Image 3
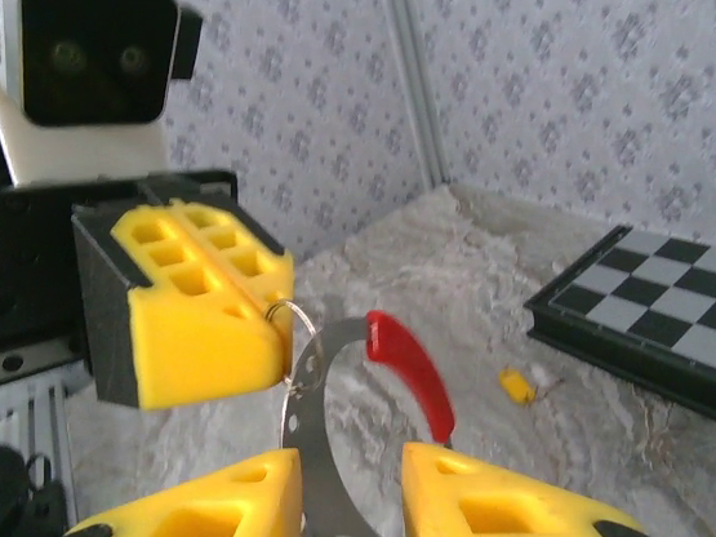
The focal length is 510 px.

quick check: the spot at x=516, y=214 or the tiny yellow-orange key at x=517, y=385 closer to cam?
The tiny yellow-orange key at x=517, y=385.

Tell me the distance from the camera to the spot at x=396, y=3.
About 81.5cm.

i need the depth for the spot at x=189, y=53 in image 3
About 16.3cm.

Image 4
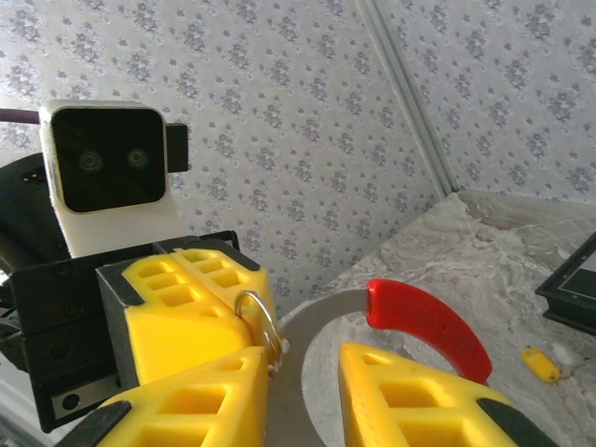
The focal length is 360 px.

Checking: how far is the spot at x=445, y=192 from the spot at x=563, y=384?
About 58.3cm.

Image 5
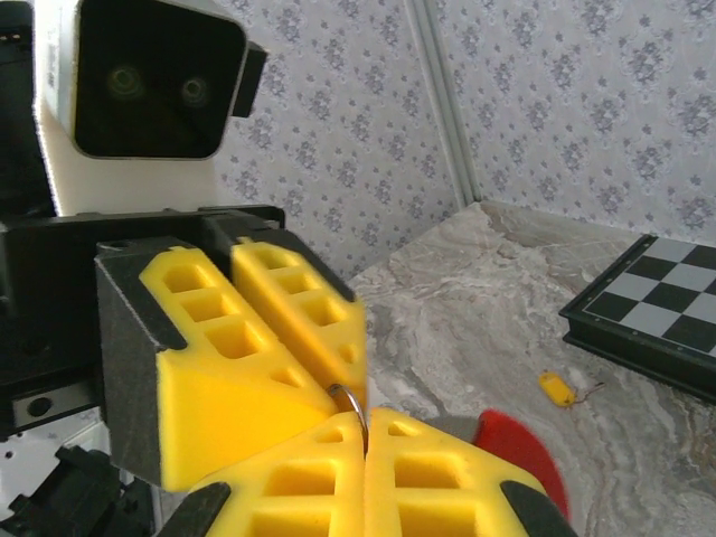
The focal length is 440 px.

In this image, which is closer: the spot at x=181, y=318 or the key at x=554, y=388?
The spot at x=181, y=318.

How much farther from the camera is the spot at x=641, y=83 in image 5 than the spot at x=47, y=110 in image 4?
41.3cm.

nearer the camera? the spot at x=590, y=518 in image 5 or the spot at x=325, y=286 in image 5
The spot at x=325, y=286 in image 5.

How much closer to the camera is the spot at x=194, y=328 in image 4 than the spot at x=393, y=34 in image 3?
73.8cm.

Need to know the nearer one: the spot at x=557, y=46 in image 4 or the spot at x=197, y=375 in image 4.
The spot at x=197, y=375 in image 4.

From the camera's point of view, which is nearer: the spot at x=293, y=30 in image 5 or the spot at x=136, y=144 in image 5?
The spot at x=136, y=144 in image 5.

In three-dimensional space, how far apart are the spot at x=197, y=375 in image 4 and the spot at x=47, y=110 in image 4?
About 11.4cm.

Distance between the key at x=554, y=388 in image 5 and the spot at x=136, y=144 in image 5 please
About 45.5cm.

